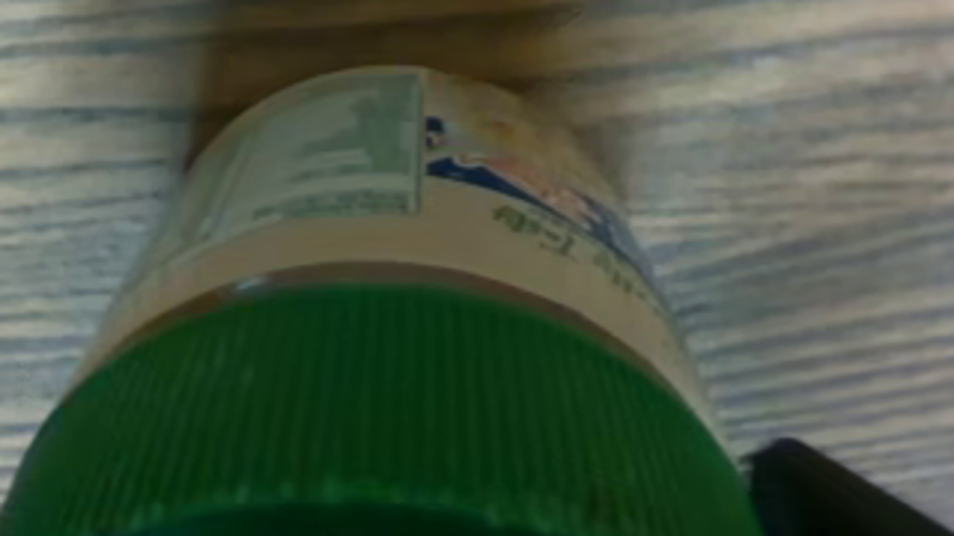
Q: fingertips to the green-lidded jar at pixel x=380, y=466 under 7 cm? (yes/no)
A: Yes.
